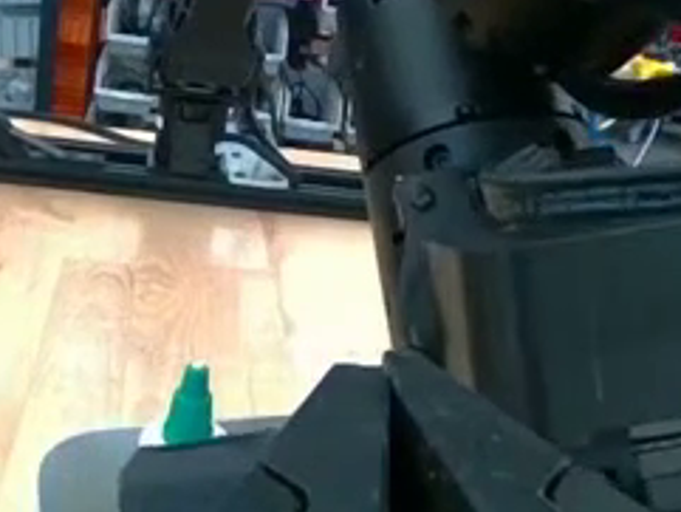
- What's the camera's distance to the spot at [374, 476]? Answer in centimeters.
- About 7.4 centimeters from the camera.
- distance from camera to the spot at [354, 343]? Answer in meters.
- I'd estimate 0.559 meters.
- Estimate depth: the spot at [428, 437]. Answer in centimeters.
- About 8.3 centimeters from the camera.
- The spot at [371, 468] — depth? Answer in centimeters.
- I'd estimate 7.5 centimeters.
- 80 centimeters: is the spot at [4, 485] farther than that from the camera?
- no
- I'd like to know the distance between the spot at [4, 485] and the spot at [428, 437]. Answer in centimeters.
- About 34.7 centimeters, straight-line.
